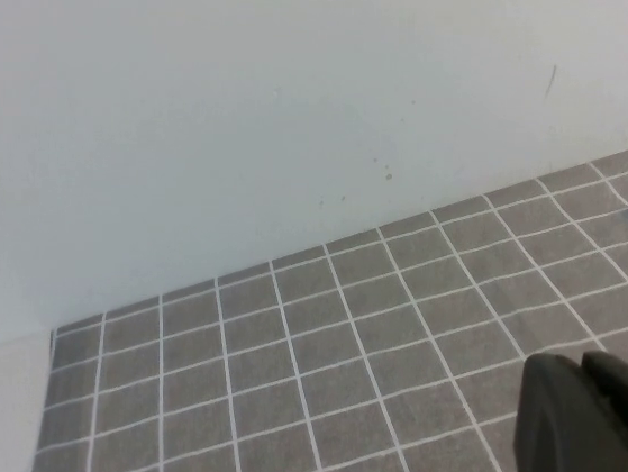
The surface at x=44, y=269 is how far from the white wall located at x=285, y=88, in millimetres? 246 mm
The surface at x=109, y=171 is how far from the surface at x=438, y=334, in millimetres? 273 mm
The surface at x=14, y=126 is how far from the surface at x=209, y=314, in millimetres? 210 mm
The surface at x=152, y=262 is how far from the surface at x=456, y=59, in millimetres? 298 mm
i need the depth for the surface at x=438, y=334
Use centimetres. 49.5 cm
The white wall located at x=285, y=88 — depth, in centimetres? 50.4 cm
